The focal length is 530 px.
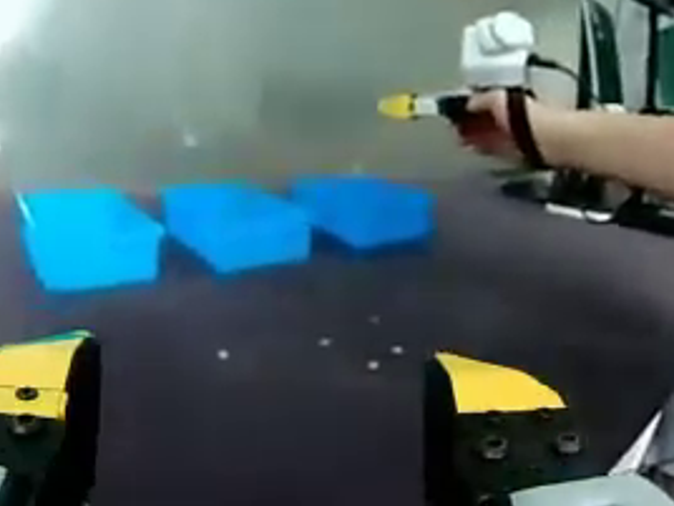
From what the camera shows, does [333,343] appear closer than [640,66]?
Yes

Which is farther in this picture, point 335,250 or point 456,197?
point 456,197

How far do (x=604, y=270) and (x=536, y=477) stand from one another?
57.7 centimetres

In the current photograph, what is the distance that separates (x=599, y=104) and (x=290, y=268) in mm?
690

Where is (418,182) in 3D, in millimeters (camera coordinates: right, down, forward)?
(162, -135, 1043)

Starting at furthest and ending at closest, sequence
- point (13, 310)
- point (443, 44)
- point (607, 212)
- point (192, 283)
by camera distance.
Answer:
point (443, 44) → point (607, 212) → point (192, 283) → point (13, 310)

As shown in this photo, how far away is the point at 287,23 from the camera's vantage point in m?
0.832

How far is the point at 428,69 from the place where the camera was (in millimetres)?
1060

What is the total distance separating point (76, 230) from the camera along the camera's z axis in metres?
0.544

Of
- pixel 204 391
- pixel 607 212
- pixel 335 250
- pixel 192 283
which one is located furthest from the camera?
pixel 607 212

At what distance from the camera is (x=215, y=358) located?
0.365 meters

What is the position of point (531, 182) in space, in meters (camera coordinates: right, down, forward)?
(0.394, -0.125, 1.024)

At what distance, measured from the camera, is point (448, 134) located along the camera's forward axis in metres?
1.155

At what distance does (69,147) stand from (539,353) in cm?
65.3

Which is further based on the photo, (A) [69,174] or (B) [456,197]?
(B) [456,197]

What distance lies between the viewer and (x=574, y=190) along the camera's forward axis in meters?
0.904

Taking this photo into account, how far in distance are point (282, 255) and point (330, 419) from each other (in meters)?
0.267

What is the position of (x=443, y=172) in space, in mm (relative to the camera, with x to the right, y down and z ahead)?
(239, -172, 1164)

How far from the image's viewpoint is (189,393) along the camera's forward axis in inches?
12.53

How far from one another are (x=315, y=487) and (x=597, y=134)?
1.208 ft

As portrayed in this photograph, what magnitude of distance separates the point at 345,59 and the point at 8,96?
1.923 ft

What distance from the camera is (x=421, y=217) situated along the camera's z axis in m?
0.656

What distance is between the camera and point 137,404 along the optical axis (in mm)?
298
